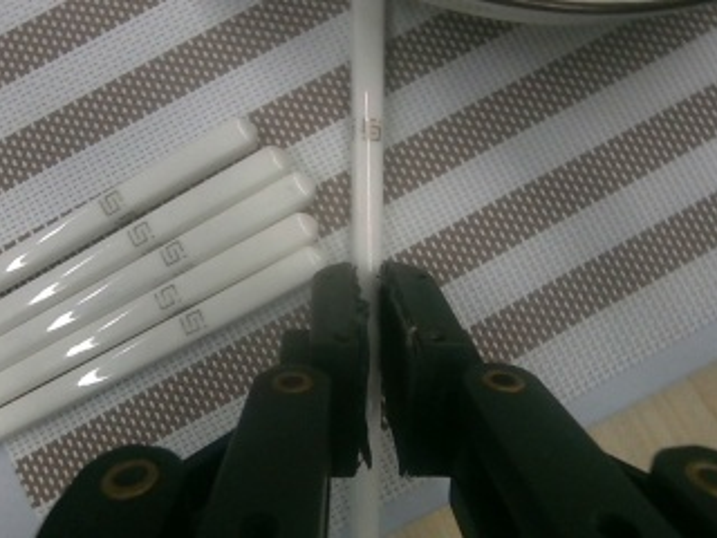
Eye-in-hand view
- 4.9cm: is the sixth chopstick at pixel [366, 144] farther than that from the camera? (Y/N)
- Y
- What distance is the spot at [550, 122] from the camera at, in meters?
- Roughly 0.119m.
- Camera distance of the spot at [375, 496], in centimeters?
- The camera is 10.9cm from the spot at [375, 496].
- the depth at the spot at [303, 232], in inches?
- Roughly 4.1in.
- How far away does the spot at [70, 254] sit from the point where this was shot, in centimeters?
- Its depth is about 10.6cm.
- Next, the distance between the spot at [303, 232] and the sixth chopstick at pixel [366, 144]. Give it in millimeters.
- 25mm
